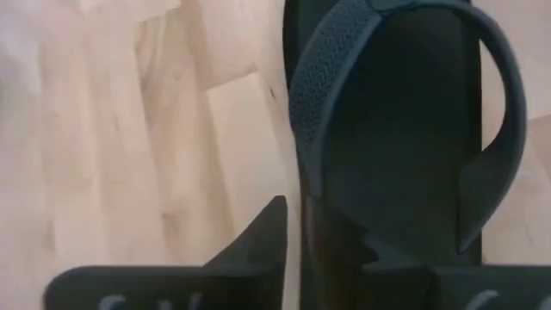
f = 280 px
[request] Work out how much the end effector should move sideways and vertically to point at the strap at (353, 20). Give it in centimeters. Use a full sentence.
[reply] Lining the jaws up with the strap at (353, 20) requires a translation of 2.0 centimeters to the right and 6.7 centimeters up.
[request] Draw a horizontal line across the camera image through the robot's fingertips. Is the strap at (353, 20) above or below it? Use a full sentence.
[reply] In the camera image, the strap at (353, 20) is above the robot's fingertips.
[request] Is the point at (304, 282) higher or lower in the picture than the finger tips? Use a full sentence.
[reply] The point at (304, 282) is lower in the picture.
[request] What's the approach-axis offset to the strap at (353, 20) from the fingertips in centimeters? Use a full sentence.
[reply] Projected onto the approach axis, the distance from the fingertips to the strap at (353, 20) comes to 2.5 centimeters.
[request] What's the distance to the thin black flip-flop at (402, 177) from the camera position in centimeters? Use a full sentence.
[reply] The image puts the thin black flip-flop at (402, 177) at a depth of 15.8 centimeters.
